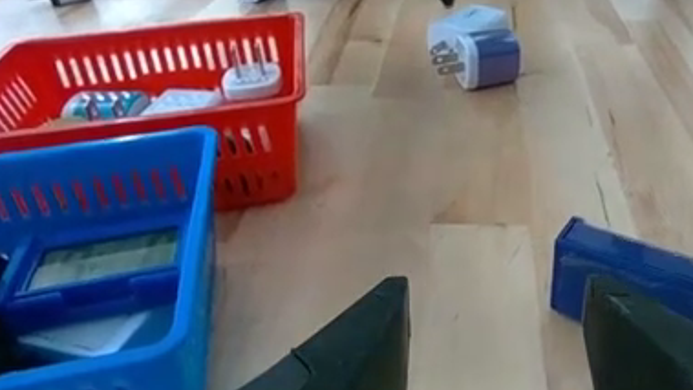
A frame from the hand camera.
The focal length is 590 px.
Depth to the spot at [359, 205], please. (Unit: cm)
28 centimetres
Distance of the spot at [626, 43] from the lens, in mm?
399 millimetres
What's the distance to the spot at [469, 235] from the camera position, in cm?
25 centimetres
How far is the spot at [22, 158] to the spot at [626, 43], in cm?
37 centimetres
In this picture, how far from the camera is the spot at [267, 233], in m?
0.27 metres
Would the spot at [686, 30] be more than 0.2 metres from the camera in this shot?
yes
